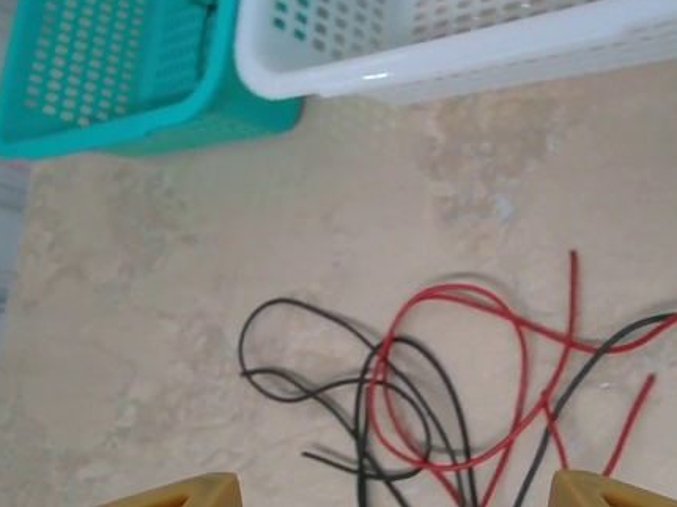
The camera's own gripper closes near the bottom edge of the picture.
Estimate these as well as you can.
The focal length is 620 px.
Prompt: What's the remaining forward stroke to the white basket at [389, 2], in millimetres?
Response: 368 mm.

